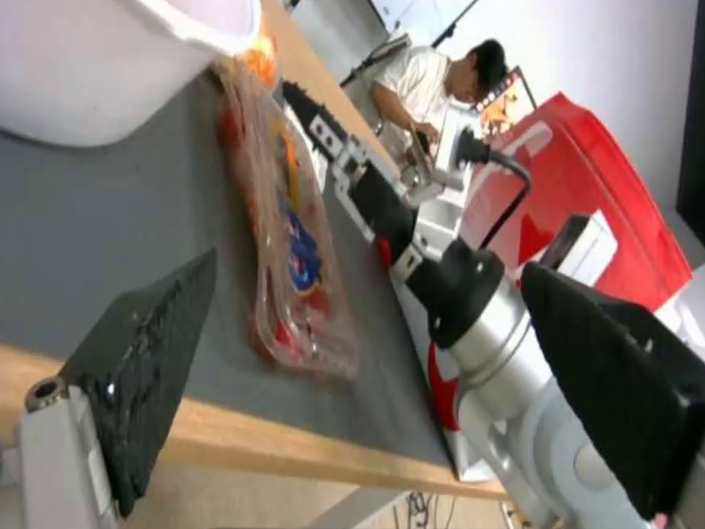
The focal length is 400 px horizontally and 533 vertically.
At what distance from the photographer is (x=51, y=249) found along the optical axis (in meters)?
0.170

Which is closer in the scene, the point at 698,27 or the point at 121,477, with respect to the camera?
the point at 121,477

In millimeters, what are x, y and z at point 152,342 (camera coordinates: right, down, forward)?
(-46, 13, 89)

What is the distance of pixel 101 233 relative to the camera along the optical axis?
0.195 m

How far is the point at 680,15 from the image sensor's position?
3.881 metres

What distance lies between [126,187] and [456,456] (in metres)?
0.416

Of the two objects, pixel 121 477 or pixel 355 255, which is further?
pixel 355 255

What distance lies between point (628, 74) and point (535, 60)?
1.141 metres

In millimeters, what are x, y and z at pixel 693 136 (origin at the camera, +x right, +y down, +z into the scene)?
(3908, -1097, 4694)

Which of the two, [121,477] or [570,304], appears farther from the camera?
[570,304]

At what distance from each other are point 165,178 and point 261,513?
1248 mm

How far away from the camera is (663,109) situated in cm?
451.6

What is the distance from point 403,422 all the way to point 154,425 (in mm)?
342

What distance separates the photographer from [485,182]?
475mm

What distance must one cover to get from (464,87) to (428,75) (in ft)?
0.666

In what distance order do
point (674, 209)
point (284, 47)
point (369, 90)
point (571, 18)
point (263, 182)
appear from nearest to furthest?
point (263, 182) < point (284, 47) < point (369, 90) < point (571, 18) < point (674, 209)

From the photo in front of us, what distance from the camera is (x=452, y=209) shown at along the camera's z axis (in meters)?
0.283

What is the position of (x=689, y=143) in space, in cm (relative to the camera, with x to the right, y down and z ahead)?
(394.1, -105.8, 479.7)

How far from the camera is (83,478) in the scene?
0.061 meters

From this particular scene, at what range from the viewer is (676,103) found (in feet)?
14.816

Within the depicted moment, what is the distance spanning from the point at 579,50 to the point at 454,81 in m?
2.350

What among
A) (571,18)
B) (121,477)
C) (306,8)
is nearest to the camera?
(121,477)

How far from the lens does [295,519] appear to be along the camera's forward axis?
1.392 meters
